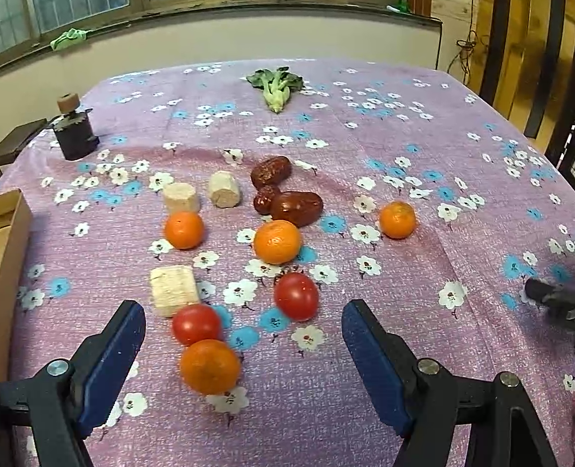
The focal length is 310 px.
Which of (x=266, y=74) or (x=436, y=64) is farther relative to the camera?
(x=436, y=64)

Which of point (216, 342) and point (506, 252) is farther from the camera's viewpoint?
point (506, 252)

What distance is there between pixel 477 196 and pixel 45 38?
188.7cm

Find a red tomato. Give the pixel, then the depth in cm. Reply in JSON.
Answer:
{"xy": [197, 324], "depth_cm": 17.8}

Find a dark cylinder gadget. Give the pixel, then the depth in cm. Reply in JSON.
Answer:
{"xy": [72, 128], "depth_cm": 33.3}

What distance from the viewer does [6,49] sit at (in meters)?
0.954

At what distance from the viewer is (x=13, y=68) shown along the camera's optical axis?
0.963 metres

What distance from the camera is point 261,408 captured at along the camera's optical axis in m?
0.164

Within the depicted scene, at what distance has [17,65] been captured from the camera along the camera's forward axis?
37.94 inches

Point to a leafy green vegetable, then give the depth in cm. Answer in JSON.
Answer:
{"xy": [273, 89], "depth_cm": 46.1}

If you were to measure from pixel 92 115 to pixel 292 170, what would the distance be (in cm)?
41.9

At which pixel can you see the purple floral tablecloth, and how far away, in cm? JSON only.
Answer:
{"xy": [325, 436], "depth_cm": 15.3}

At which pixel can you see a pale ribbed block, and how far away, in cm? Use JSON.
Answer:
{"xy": [173, 290], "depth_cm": 19.0}

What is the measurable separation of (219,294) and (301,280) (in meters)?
0.064

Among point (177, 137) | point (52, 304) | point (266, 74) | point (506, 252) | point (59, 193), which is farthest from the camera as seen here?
point (266, 74)

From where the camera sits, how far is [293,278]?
0.672 ft

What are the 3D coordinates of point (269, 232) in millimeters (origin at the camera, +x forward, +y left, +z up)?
(231, 13, 0)

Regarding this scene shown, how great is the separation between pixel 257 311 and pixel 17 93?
1825mm

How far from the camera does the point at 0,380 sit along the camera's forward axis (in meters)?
0.127

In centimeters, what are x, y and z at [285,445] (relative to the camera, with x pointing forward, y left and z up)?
(14.9, -0.3, -12.2)

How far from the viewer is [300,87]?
50.7 centimetres

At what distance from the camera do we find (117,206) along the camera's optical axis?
289mm
